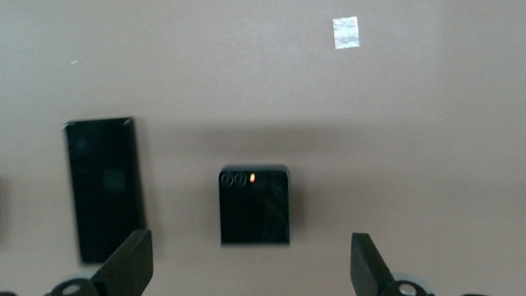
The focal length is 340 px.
What's the hand-relative offset to the phone at pixel <101, 145>?

Left by 6.6 in; up by 0.5 in; forward by 7.3 in.

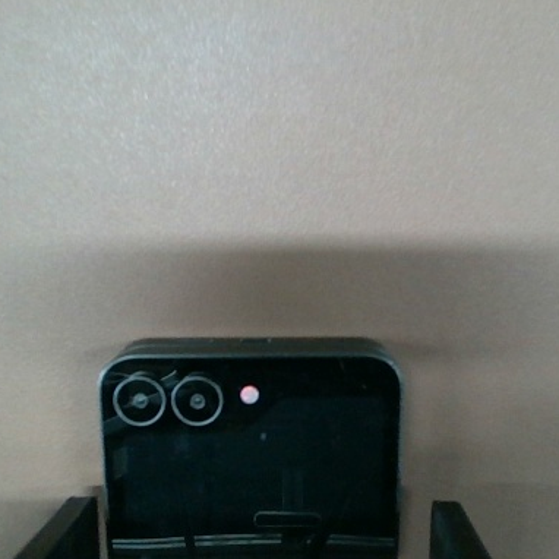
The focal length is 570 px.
What's the hand-relative offset to the phone?

Left by 0.1 in; up by 1.2 in; back by 1.2 in.

